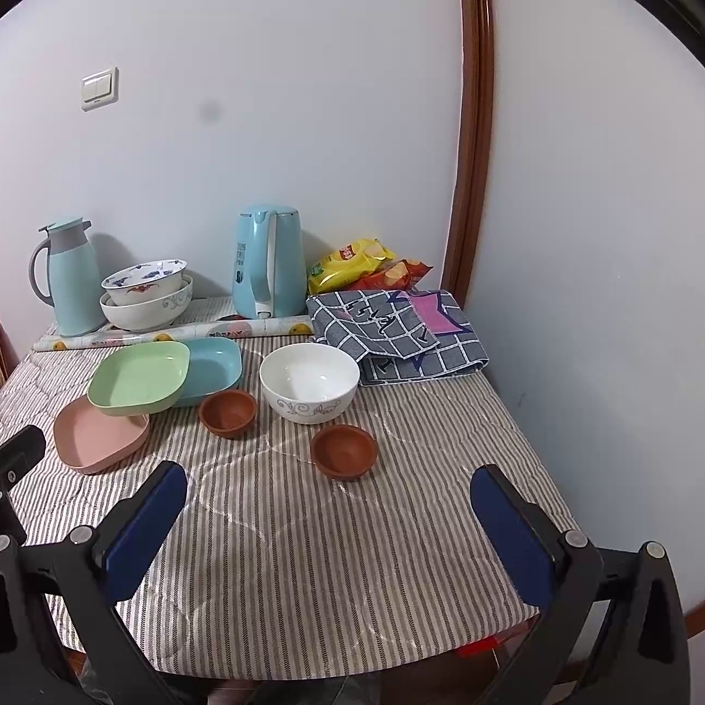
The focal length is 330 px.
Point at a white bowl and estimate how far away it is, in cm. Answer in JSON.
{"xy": [308, 380], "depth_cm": 45.3}
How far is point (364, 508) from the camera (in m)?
0.323
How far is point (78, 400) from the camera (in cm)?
38.2
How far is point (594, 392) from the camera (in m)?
0.385
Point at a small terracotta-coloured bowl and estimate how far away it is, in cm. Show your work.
Position in the image: (344, 451)
Edges: (311, 452), (377, 452)
Size in pixels = 377 - 311 = 66 px
Actual size ~ 7.3 cm
Depth = focal length * actual size / size in pixels = 330 * 7.3 / 66 = 36.5 cm
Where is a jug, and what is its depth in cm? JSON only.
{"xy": [269, 282], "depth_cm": 55.6}
